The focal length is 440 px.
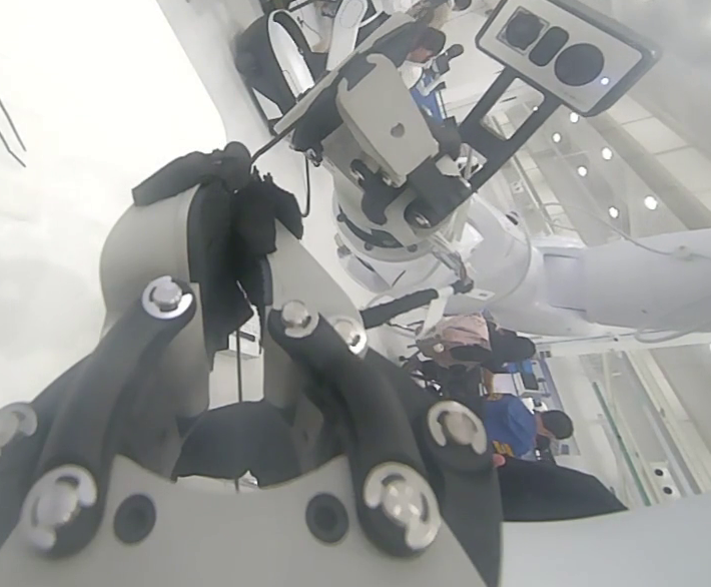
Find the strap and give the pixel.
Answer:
(237, 396)

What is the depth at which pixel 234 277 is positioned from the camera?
0.130 meters

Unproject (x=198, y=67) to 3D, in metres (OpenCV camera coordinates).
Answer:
(-0.700, -1.026, 1.773)

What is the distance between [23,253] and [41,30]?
0.203m

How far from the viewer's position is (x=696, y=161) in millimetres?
5130

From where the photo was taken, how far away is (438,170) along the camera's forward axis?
0.562ft

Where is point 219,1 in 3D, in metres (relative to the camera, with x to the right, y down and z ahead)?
(-0.716, -1.591, 2.078)

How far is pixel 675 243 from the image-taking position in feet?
1.445

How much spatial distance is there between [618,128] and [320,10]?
4021mm

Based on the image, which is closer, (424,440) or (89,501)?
(89,501)

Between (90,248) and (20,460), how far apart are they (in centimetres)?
31.7

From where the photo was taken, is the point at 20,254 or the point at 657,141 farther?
the point at 657,141

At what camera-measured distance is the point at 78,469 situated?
0.062m

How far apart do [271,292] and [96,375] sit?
4.2cm

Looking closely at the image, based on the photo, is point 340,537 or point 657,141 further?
point 657,141

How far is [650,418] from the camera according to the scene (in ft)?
18.038

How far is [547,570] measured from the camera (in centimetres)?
29.1

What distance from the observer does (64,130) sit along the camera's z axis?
31.3cm
